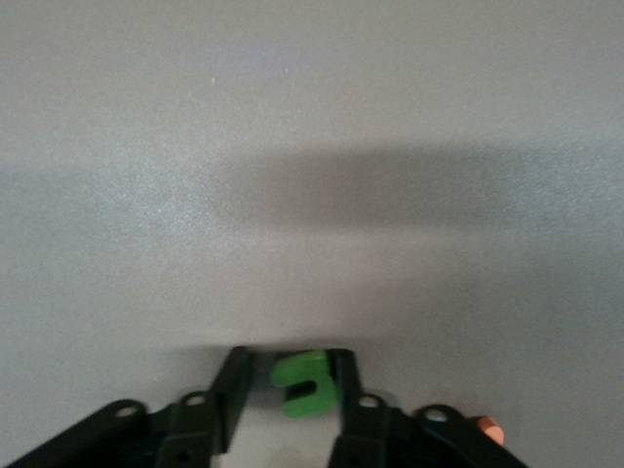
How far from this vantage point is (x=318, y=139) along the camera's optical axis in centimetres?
14.4

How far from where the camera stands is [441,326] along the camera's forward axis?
0.502 feet

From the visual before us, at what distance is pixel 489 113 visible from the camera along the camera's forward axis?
14.3 centimetres

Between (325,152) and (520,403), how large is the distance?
13.1 centimetres

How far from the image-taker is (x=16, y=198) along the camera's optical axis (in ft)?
0.485

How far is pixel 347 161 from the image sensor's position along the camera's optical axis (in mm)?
145

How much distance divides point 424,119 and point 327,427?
0.131 m

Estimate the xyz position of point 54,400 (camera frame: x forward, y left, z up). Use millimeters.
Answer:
(158, 110, -68)

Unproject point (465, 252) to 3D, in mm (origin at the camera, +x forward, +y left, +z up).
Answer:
(149, -60, -5)

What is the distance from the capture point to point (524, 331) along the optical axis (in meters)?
0.153

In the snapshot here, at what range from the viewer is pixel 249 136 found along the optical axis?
14.4cm

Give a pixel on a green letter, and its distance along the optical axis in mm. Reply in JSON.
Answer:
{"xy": [304, 382], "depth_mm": 155}

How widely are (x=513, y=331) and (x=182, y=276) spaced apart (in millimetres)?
136

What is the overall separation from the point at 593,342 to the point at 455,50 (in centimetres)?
12.9

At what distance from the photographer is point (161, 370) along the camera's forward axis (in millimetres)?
156
